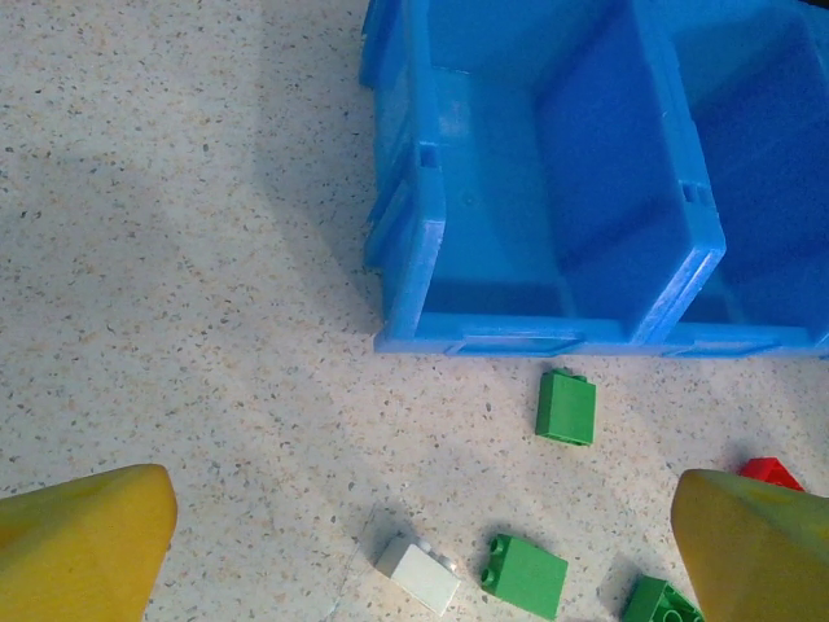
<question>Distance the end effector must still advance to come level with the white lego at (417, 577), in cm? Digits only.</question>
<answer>8.7</answer>
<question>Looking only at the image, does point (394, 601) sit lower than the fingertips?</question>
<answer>yes</answer>
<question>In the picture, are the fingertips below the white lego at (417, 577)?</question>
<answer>no</answer>
